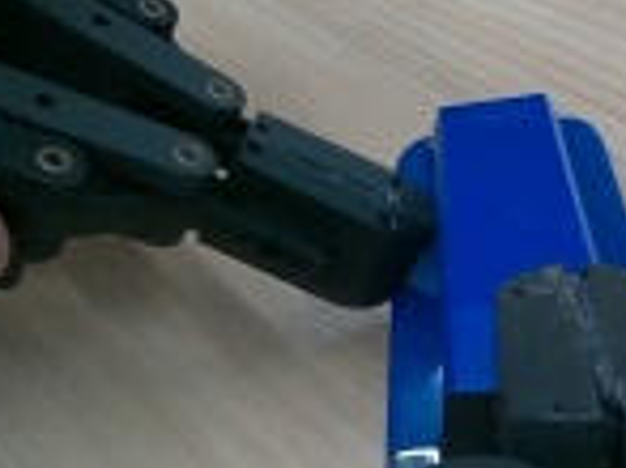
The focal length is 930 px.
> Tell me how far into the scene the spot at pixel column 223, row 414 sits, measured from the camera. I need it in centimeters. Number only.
19.5
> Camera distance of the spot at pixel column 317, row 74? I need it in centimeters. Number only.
26.0
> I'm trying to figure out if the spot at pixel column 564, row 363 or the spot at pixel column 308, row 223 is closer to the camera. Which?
spot at pixel column 564, row 363
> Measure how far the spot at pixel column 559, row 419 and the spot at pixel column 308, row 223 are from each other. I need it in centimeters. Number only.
10.0
